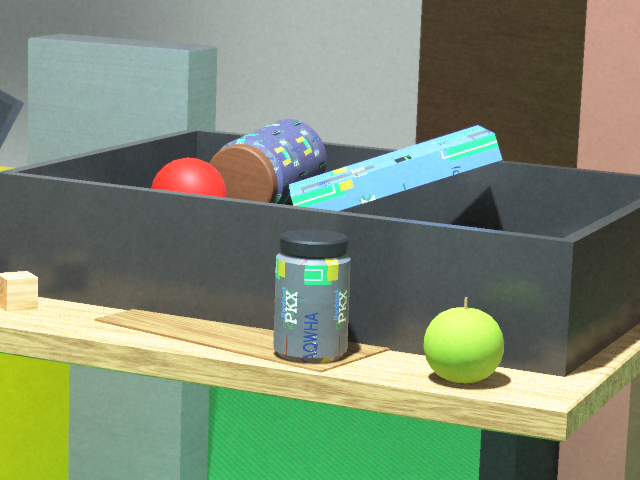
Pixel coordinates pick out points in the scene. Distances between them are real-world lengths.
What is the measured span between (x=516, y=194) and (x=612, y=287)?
32.0 centimetres

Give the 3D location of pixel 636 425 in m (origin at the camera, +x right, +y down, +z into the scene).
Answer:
(0.647, 0.379, 3.843)

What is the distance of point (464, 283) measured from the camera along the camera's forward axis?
166.9cm

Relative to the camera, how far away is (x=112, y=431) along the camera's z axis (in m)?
3.96

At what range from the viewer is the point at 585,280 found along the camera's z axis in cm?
166.4

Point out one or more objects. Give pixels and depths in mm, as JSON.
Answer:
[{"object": "cube", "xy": [18, 291], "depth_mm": 1805}, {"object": "jar", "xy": [312, 296], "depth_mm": 1633}]

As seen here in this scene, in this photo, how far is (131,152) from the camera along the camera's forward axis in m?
2.08

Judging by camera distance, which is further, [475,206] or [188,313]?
[475,206]

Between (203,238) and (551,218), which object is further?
(551,218)

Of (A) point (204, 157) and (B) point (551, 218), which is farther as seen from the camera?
(A) point (204, 157)

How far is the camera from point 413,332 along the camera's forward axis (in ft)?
5.57

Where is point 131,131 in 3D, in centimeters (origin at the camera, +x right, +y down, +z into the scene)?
(-38.3, -22.0, 381.7)

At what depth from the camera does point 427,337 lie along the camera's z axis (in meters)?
1.60

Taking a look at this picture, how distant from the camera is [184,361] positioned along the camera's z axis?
5.510 ft

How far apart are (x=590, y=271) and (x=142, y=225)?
43.3cm

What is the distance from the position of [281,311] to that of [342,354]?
0.07 m

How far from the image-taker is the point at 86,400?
396.9 cm

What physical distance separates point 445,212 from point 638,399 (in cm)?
185.6
